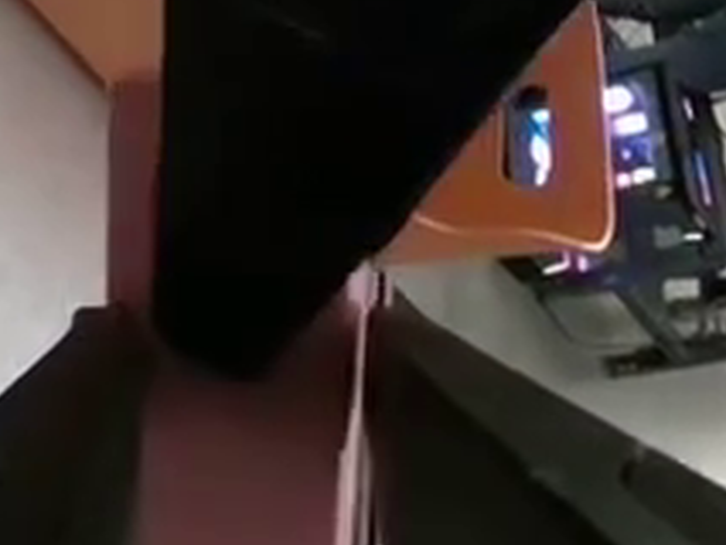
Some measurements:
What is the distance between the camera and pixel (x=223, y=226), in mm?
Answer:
About 96 mm.
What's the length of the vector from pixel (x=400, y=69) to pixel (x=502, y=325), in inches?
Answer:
Looks like 117.4 in.
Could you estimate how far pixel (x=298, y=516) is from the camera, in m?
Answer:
0.111 m.
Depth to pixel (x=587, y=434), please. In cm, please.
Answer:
Roughly 8.2 cm.
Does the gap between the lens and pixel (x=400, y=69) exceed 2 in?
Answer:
yes
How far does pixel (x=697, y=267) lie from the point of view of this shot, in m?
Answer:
Around 3.240 m.
